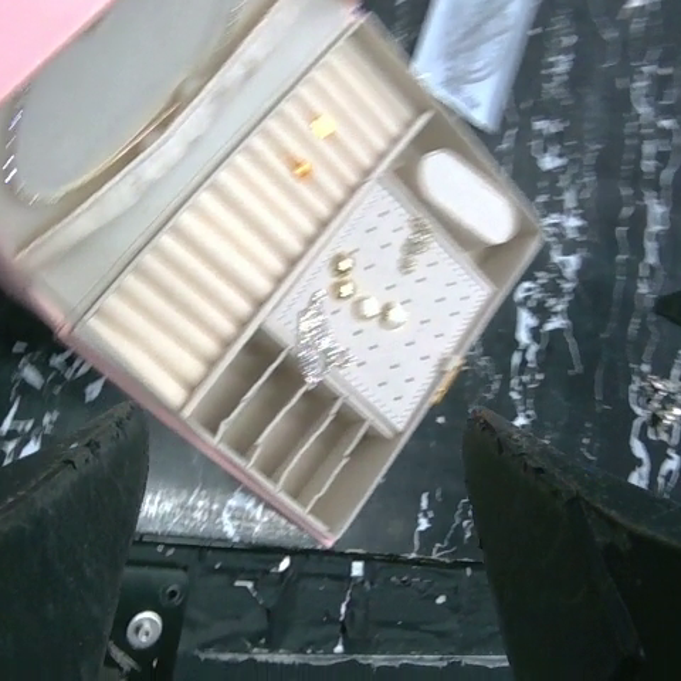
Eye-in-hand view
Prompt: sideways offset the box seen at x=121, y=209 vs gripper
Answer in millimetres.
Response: left: 74

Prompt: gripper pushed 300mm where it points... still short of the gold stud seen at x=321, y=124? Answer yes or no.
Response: No

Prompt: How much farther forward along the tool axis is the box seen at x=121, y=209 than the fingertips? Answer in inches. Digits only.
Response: 4.6

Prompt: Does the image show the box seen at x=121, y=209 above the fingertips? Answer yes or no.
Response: Yes

